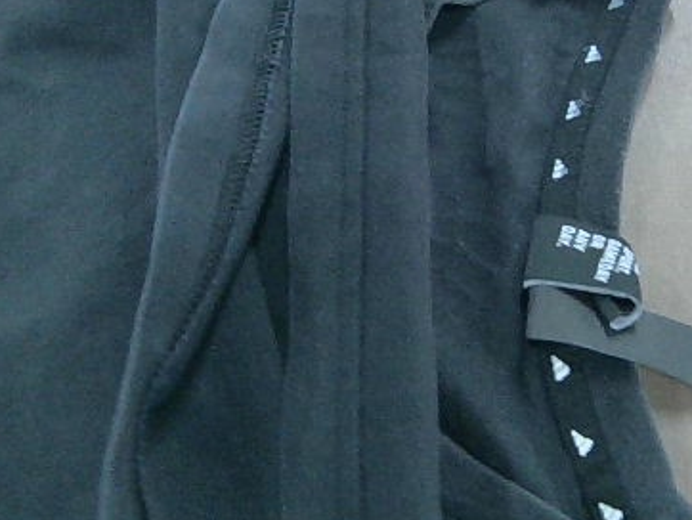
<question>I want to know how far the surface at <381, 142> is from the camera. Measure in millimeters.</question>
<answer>219mm</answer>
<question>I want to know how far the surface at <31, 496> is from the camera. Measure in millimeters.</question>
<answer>235mm</answer>
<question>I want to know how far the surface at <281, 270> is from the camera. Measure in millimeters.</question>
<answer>222mm</answer>
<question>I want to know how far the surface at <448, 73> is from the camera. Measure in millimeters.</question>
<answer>257mm</answer>
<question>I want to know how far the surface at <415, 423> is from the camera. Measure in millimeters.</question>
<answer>193mm</answer>
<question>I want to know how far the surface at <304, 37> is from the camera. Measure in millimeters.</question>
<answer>230mm</answer>
